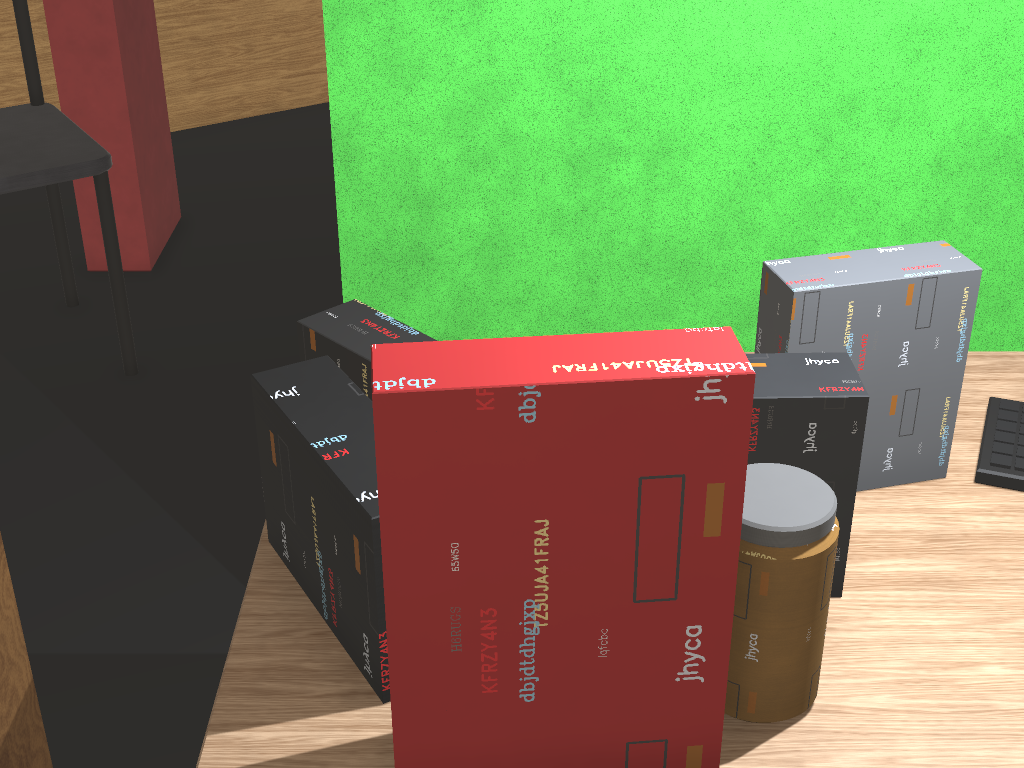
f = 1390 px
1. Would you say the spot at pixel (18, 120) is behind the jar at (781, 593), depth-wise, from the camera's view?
Yes.
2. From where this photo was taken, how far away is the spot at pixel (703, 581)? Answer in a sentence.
It's 30.9 in away.
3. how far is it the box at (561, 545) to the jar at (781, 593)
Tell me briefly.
Estimated: 6.2 in.
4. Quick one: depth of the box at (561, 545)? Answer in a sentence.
That's 30.1 in.
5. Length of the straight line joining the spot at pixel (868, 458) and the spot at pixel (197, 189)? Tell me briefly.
Straight line: 113.9 in.
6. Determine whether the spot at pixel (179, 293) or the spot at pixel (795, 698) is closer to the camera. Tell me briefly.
Looks like the spot at pixel (795, 698).
